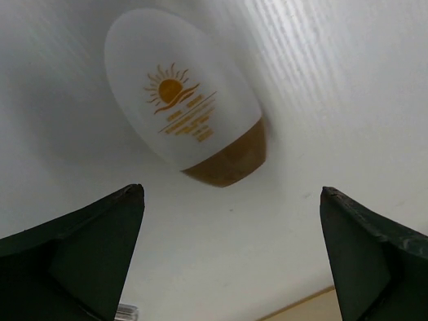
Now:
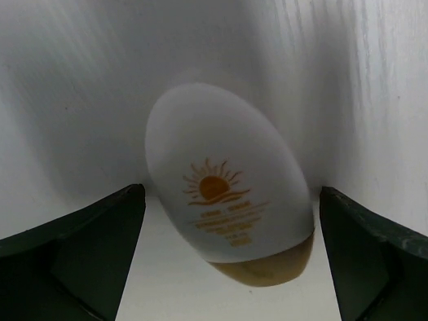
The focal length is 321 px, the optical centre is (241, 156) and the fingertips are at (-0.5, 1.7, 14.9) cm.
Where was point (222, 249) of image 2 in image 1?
[191, 150]
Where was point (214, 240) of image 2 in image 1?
[183, 142]
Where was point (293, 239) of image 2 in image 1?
[248, 119]
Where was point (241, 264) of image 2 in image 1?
[210, 160]
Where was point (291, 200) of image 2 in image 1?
[233, 83]
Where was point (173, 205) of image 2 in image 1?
[141, 120]
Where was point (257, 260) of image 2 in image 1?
[222, 150]
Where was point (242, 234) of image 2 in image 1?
[204, 127]
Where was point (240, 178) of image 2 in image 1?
[189, 75]
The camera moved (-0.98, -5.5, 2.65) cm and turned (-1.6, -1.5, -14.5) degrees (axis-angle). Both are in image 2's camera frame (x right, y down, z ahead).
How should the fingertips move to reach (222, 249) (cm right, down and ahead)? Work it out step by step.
Same point in image 1: (191, 150)
Lens distortion: small
With the camera's turn undone = (191, 150) rotated by (1.6, 1.5, 14.5) degrees = (204, 130)
Parallax in y = 130 − 249 = -119 px
Pixels from centre = 130 − 156 = -26 px
Depth = (focal length × move down − pixels from centre × move ahead) / parallax = (321 × (-5.5) − (-26) × 2.65) / (-119) = (-1765.5 − (-68.9)) / (-119) = -1696.6 / (-119) = 14.3 cm
Right of the camera = (x − centre x) × depth / focal length = (222 − 241) × 14.3 / 321 = -0.8 cm
Down from the camera = (y − centre y) × depth / focal length = (249 − 156) × 14.3 / 321 = 4.1 cm
Offset = (right, down, depth) − fingertips = (-0.8, 4.1, 14.3) − (-0.5, 1.7, 14.9) = (-0.3, 2.4, -0.6) cm
Between the fingers? maybe
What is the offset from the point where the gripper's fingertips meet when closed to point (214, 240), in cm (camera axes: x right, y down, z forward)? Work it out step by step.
Same point in image 1: (183, 142)
Lens distortion: small
With the camera's turn undone = (183, 142) rotated by (1.6, 1.5, 14.5) degrees = (198, 120)
Parallax in y = 120 − 240 = -120 px
Pixels from centre = 120 − 156 = -36 px
Depth = (focal length × move down − pixels from centre × move ahead) / parallax = (321 × (-5.5) − (-36) × 2.65) / (-120) = (-1765.5 − (-95.4)) / (-120) = -1670.1 / (-120) = 13.9 cm
Right of the camera = (x − centre x) × depth / focal length = (214 − 241) × 13.9 / 321 = -1.2 cm
Down from the camera = (y − centre y) × depth / focal length = (240 − 156) × 13.9 / 321 = 3.6 cm
Offset = (right, down, depth) − fingertips = (-1.2, 3.6, 13.9) − (-0.5, 1.7, 14.9) = (-0.7, 1.9, -1.0) cm
Between the fingers? yes
